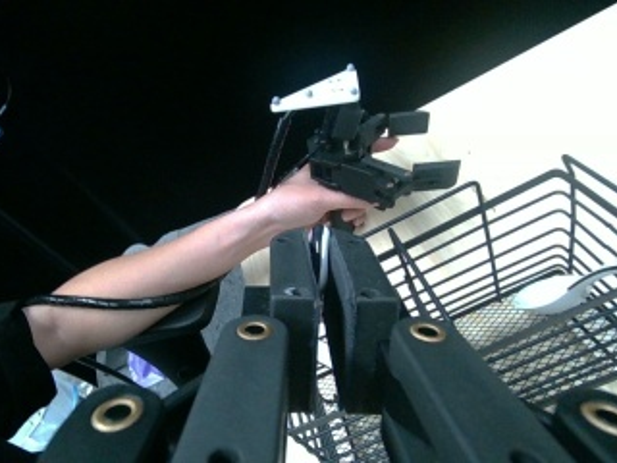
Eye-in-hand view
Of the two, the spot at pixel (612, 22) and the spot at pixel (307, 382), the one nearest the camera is the spot at pixel (307, 382).
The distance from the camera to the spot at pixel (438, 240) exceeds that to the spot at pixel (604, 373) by 12.7 cm.
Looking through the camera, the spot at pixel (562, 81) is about 48.9 cm away.
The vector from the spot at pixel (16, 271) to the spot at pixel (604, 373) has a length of 131.9 cm.
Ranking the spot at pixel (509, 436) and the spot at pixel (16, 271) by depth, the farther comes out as the spot at pixel (16, 271).
